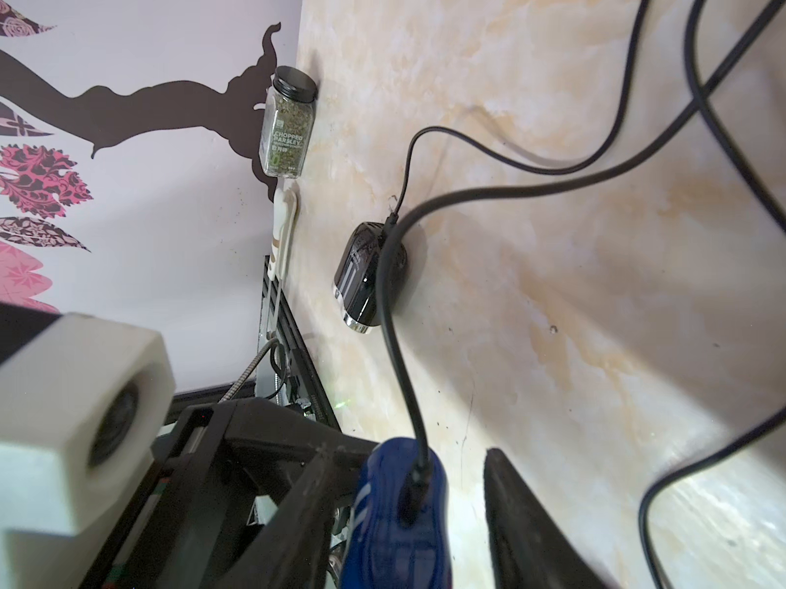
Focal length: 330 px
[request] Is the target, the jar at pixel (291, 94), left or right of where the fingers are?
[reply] left
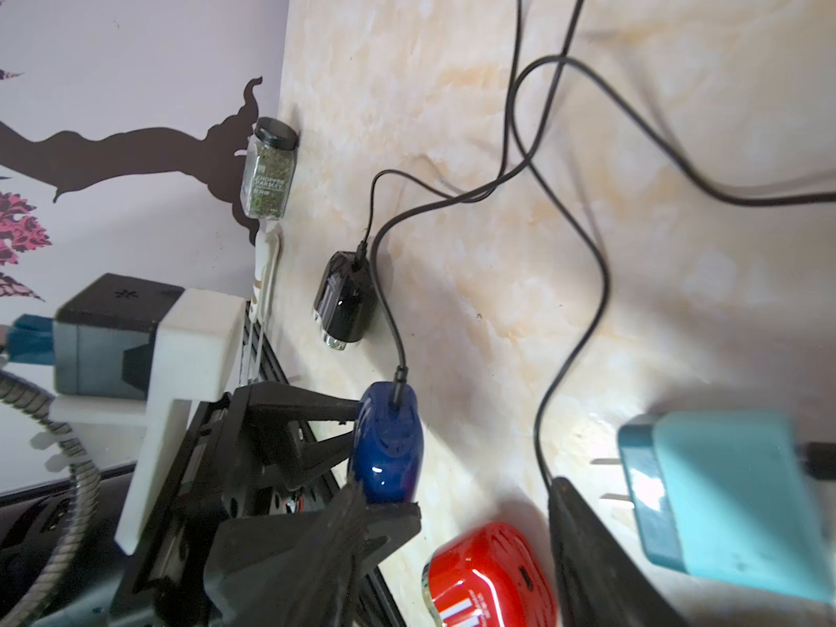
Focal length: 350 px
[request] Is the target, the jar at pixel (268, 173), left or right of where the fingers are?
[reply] left
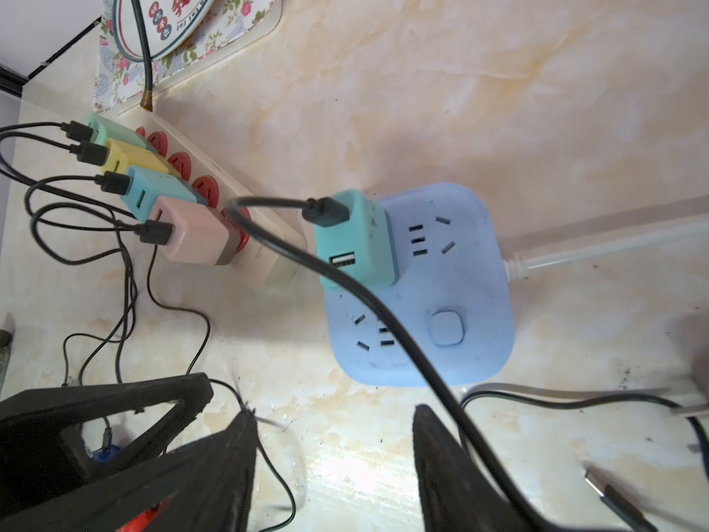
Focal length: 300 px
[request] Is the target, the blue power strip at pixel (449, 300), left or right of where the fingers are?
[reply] right
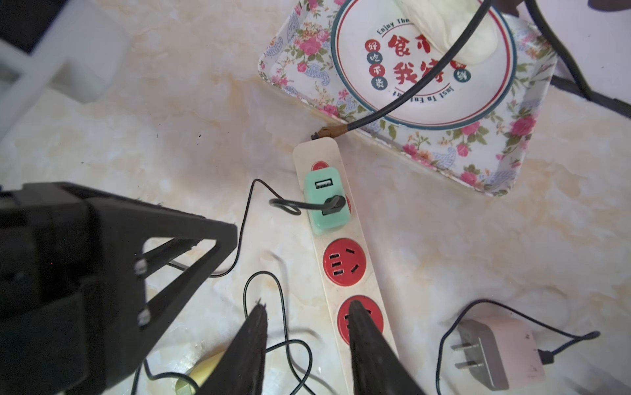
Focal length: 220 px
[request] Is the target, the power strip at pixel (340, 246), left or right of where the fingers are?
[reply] right
